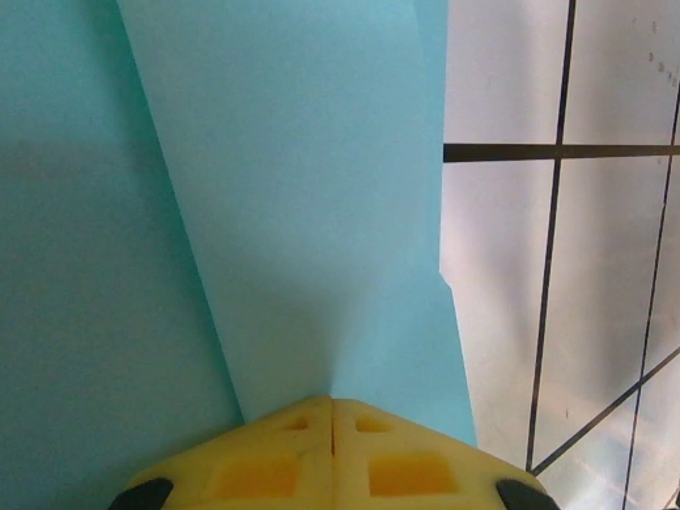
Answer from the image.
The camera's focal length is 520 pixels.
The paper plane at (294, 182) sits 0.078 meters from the camera.
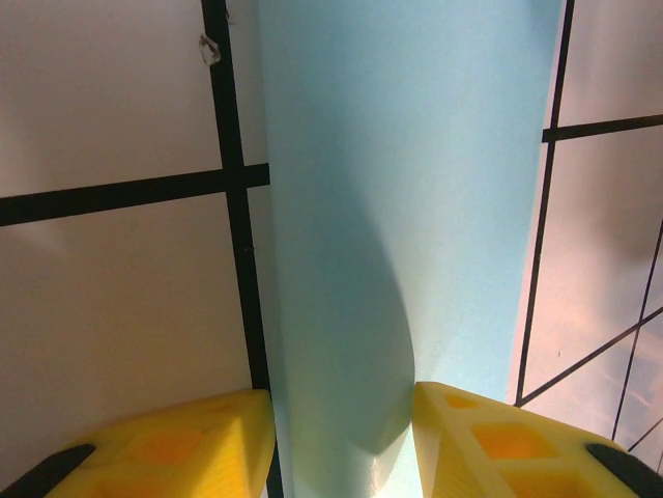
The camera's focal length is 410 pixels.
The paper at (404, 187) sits 0.094 meters from the camera.
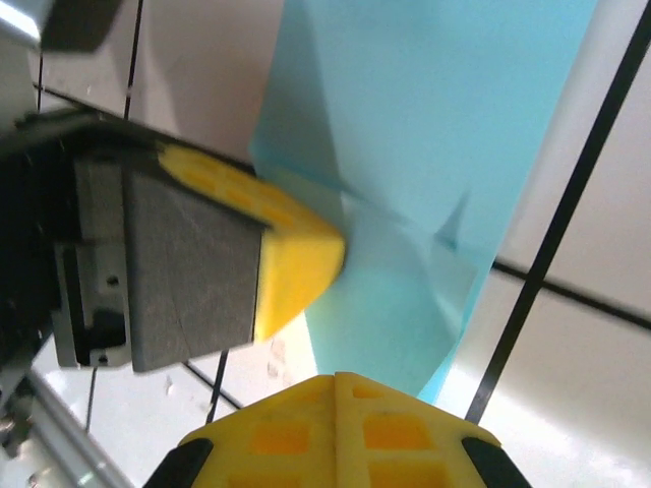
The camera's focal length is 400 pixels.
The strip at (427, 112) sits 0.118 meters from the camera.
